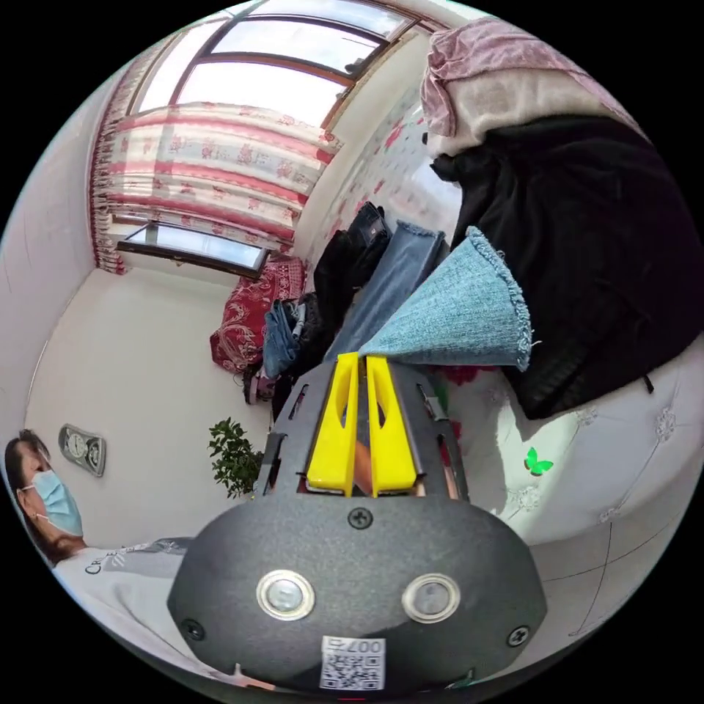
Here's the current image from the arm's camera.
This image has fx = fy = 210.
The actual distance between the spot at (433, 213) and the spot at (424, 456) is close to 56.6 centimetres.
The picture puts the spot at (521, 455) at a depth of 18.9 centimetres.
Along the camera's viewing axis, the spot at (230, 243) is 159.3 centimetres out.
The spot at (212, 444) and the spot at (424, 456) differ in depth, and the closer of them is the spot at (424, 456).
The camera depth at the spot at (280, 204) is 126.5 centimetres.
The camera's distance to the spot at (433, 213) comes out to 42.1 centimetres.
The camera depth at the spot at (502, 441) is 21.8 centimetres.
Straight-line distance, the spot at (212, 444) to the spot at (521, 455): 133.2 centimetres.
